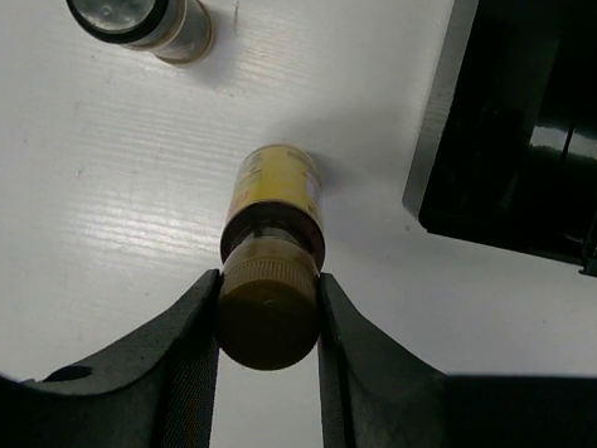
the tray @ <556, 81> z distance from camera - 0.235 m
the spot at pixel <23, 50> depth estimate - 0.286 m
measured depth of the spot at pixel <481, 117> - 0.239 m
